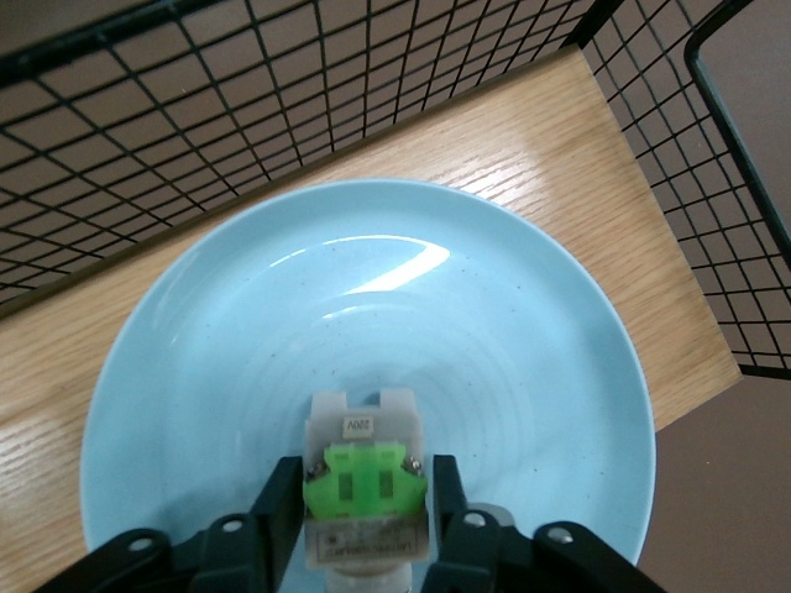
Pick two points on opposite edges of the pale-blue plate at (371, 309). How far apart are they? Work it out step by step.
Physical size ≈ 17.4 cm
Edges: (107, 360), (643, 375)
Apparent size = √((643 − 107)² + (375 − 360)²) = 536 px
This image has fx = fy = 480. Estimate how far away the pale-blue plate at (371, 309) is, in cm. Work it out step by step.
Distance = focal length × physical size ÷ apparent size = 480 × 17.4 ÷ 536 = 15.6 cm
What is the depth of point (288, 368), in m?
0.170
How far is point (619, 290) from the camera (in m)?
0.186
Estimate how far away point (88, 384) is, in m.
0.163
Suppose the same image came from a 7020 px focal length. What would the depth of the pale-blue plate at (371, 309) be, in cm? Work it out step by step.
Distance = focal length × physical size ÷ apparent size = 7020 × 17.4 ÷ 536 = 227.9 cm
